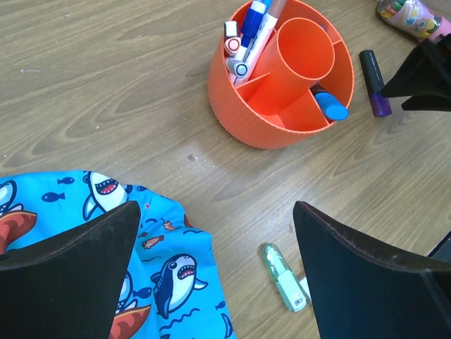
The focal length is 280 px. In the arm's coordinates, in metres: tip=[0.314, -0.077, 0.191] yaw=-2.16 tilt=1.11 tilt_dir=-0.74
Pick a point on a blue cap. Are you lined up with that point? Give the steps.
Blue cap: pixel (332, 108)
Where the gripper would land if lowered straight down: (181, 220)
Offset right in the image ≈ 0.133 m
Offset up in the image ≈ 0.105 m
Image right, in the arm's axes = (cos(yaw), sin(yaw)) = (cos(-2.16), sin(-2.16)) = (-0.556, -0.831)
Image up, in the arm's axes = (-sin(yaw), cos(yaw)) = (0.831, -0.556)
Move = offset right × image right + offset up × image up = 0.133 × (-0.556, -0.831) + 0.105 × (0.831, -0.556) = (0.013, -0.169) m
New position = tip + move = (0.314, -0.077) + (0.013, -0.169) = (0.327, -0.246) m
Length of the move = √(0.013² + (-0.169)²) = 0.169 m
Lined up (within 0.02 m)? 0.169 ≥ 0.02, so no
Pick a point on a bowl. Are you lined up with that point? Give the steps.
Bowl: pixel (239, 120)
Where the gripper would land if lowered straight down: (181, 220)
Offset right in the image ≈ 0.051 m
Offset up in the image ≈ 0.099 m
Image right, in the arm's axes = (cos(yaw), sin(yaw)) = (cos(-2.16), sin(-2.16)) = (-0.556, -0.831)
Image up, in the arm's axes = (-sin(yaw), cos(yaw)) = (0.831, -0.556)
Move = offset right × image right + offset up × image up = 0.051 × (-0.556, -0.831) + 0.099 × (0.831, -0.556) = (0.054, -0.097) m
New position = tip + move = (0.314, -0.077) + (0.054, -0.097) = (0.368, -0.174) m
Length of the move = √(0.054² + (-0.097)²) = 0.111 m
Lined up (within 0.02 m)? 0.111 ≥ 0.02, so no
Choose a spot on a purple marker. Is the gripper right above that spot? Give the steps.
Purple marker: pixel (373, 83)
Where the gripper would land if lowered straight down: (181, 220)
Offset right in the image ≈ 0.287 m
Offset up in the image ≈ 0.206 m
Image right, in the arm's axes = (cos(yaw), sin(yaw)) = (cos(-2.16), sin(-2.16)) = (-0.556, -0.831)
Image up, in the arm's axes = (-sin(yaw), cos(yaw)) = (0.831, -0.556)
Move = offset right × image right + offset up × image up = 0.287 × (-0.556, -0.831) + 0.206 × (0.831, -0.556) = (0.012, -0.353) m
New position = tip + move = (0.314, -0.077) + (0.012, -0.353) = (0.326, -0.430) m
Length of the move = √(0.012² + (-0.353)²) = 0.353 m
Lined up (within 0.02 m)? 0.353 ≥ 0.02, so no
